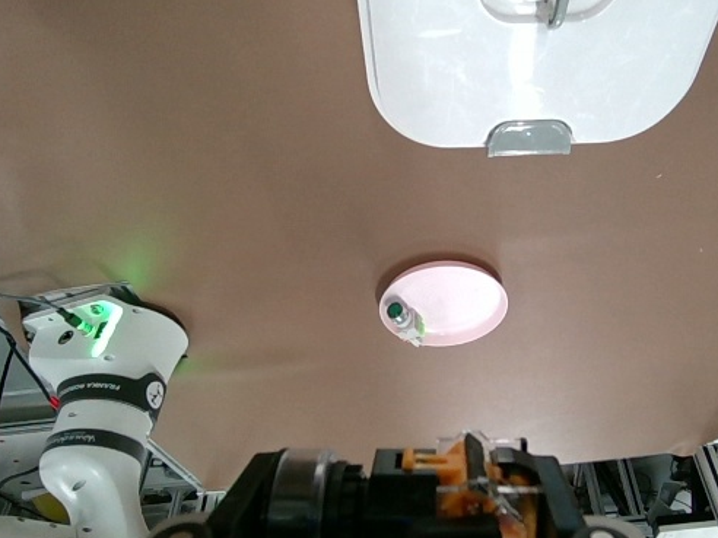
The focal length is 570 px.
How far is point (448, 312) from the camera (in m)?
0.837
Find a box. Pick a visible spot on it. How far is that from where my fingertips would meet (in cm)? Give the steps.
Where the fingertips would meet: pixel (405, 496), depth ≈ 16.4 cm
Box: pixel (438, 44), depth ≈ 37.2 cm
Forward = object depth - fingertip depth = 37.2 - 16.4 = 20.8 cm
Right of the fingertips ≈ 0.9 cm
Down from the fingertips ≈ -22.0 cm
Straight-line distance = sqrt(forward^2 + right^2 + down^2) = sqrt(20.8^2 + 0.9^2 + (-22.0)^2) = 30.3 cm
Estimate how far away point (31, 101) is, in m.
0.547
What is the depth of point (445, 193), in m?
0.667
